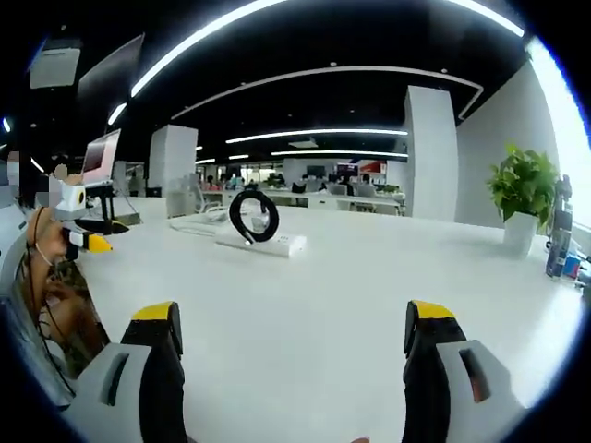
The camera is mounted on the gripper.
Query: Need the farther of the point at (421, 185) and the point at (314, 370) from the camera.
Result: The point at (421, 185).
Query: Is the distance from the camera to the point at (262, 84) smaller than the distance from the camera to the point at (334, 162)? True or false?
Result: True.
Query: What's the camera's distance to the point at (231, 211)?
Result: 0.34 meters.
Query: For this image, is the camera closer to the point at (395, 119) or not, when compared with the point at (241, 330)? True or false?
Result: False.
